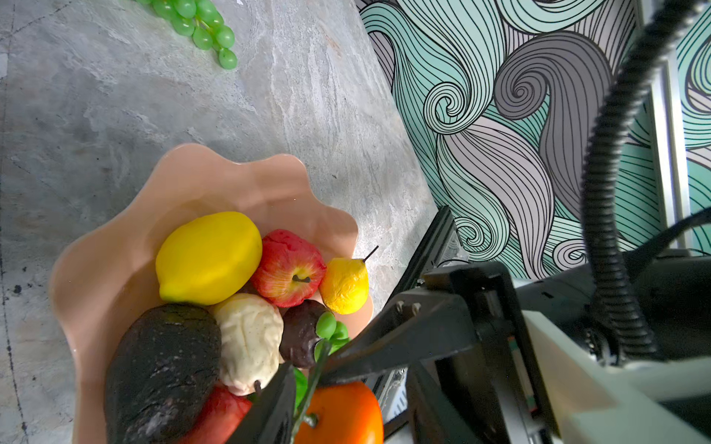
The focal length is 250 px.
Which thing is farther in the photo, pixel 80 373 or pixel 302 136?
pixel 302 136

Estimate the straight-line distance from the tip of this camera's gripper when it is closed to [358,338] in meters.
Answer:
0.047

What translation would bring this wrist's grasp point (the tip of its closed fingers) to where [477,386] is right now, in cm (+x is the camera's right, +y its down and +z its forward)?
(6.1, 1.9, 2.3)

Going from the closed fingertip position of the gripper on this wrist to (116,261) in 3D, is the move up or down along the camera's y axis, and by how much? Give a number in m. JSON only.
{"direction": "up", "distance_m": 0.031}

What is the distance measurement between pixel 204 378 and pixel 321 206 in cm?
18.4

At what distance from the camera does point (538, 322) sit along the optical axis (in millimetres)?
113

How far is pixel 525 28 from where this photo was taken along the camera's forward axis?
1.560ft

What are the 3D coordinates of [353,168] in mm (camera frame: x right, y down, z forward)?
(5, -96, 426)

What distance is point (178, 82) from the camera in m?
0.248

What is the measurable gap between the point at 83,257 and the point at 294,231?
171mm

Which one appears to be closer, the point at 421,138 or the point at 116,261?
the point at 116,261

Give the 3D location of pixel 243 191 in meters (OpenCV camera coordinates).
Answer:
(-0.102, -0.033, 0.239)

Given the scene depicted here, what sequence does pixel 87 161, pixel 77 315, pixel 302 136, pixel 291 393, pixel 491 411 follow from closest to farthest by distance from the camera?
pixel 291 393, pixel 491 411, pixel 77 315, pixel 87 161, pixel 302 136

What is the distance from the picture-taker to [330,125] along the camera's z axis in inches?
15.88

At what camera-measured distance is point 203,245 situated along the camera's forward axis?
173 millimetres

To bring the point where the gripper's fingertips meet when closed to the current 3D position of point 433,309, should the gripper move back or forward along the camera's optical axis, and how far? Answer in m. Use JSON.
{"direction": "forward", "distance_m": 0.019}

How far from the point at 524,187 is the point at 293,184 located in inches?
23.31

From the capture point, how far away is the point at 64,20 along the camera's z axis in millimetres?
196

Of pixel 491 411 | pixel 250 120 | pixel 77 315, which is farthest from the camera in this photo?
pixel 250 120

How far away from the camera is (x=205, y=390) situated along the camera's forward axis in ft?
0.478

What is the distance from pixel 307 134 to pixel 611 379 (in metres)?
0.363

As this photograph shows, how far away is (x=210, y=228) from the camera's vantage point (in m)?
0.181

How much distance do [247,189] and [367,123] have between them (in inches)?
12.45

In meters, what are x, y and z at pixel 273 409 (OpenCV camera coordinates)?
(-0.021, 0.047, 0.069)

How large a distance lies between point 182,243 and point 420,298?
16.0cm

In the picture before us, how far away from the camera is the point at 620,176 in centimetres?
50.4

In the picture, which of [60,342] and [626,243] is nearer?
[60,342]
